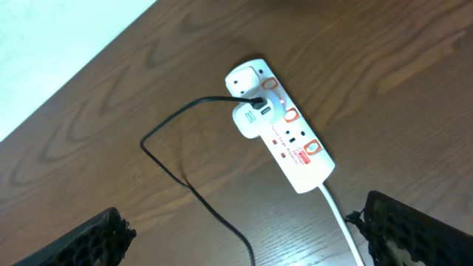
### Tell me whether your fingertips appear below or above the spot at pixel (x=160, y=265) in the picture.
Above.

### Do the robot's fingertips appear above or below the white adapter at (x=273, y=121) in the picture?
Below.

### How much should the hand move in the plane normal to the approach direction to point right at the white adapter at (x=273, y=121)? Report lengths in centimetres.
Right: 5.2 centimetres, down: 5.1 centimetres.

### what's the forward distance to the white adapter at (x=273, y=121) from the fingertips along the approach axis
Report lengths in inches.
9.0 inches.

